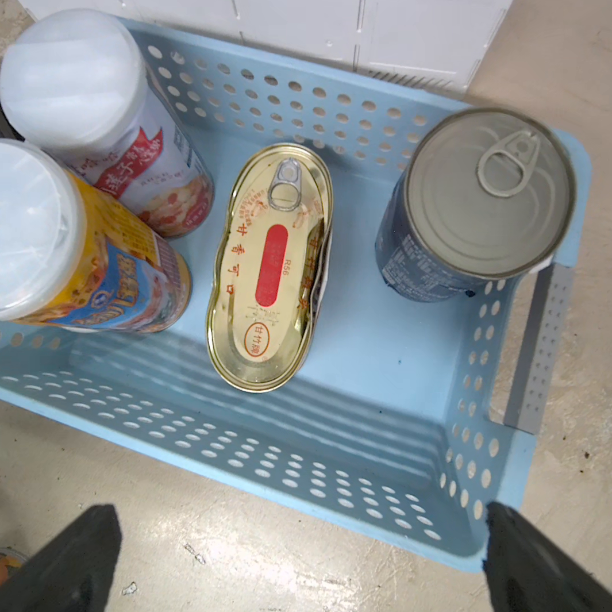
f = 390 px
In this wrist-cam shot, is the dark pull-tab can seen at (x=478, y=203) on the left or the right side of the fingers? right
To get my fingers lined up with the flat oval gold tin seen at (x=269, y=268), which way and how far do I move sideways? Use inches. left: 0.8
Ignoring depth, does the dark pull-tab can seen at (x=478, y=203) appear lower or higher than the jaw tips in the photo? higher
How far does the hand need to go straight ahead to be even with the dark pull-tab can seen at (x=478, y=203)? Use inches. 4.6
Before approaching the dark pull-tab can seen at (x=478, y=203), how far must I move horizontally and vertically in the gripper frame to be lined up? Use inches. right: 3.2 and up: 2.0
